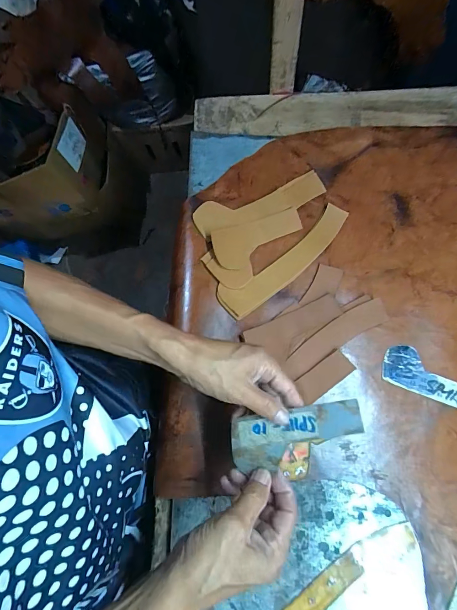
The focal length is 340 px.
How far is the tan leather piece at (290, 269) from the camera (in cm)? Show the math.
Opposite edges: (223, 307), (347, 215)
Physical span ≈ 21.6 cm
Span in the image = √((347 - 223)² + (307 - 215)²) = 154 px
Depth = focal length × physical span / span in the image = 340 × 21.6 / 154 = 47.7 cm
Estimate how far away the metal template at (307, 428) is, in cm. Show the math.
Opposite edges: (231, 447), (363, 427)
Physical span ≈ 13.2 cm
Span in the image = √((363 - 231)² + (447 - 427)²) = 134 px
Depth = focal length × physical span / span in the image = 340 × 13.2 / 134 = 33.5 cm
